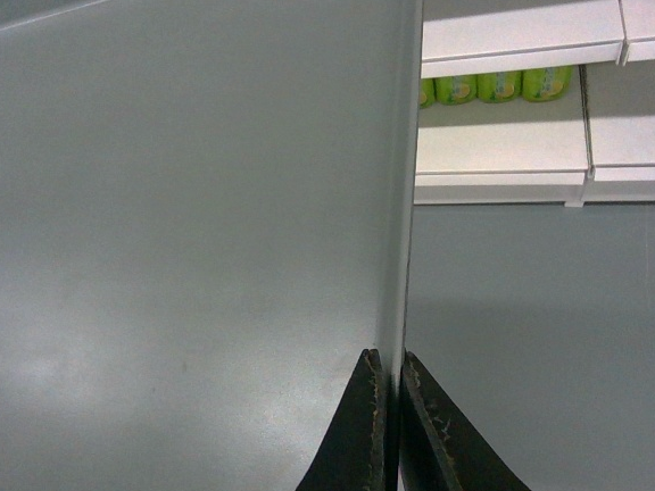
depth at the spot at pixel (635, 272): 92.7 cm
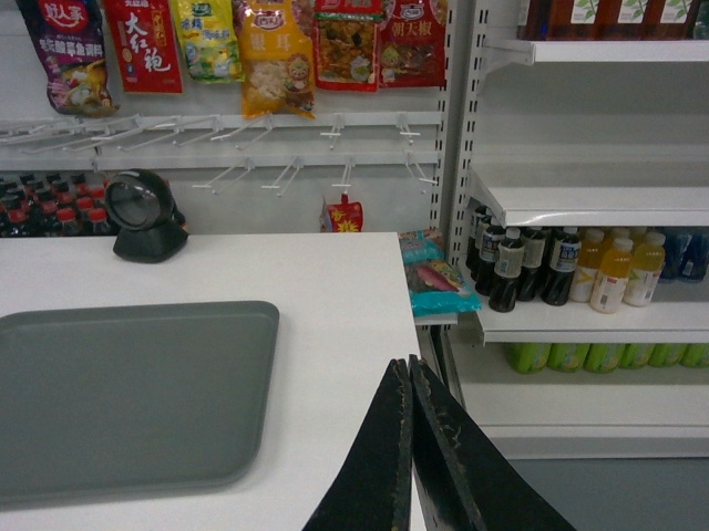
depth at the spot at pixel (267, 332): 52.2 cm
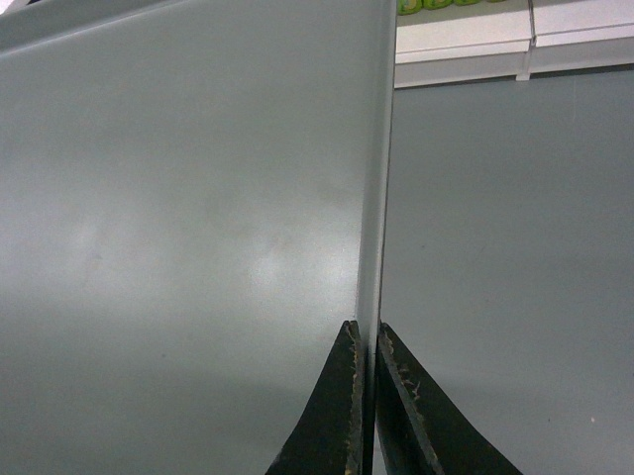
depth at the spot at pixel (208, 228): 13.6 cm
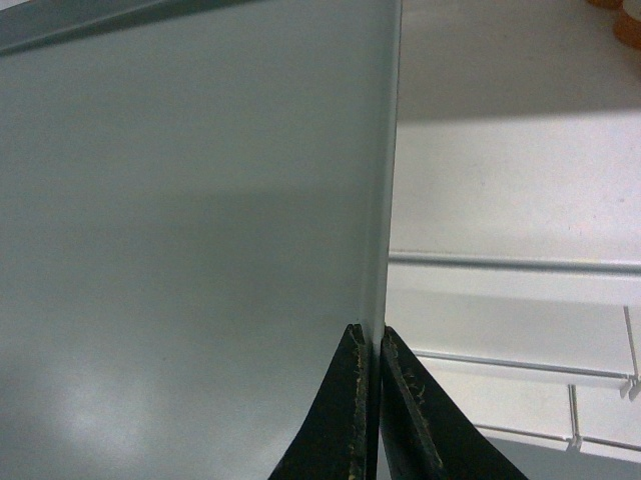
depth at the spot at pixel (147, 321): 13.1 cm
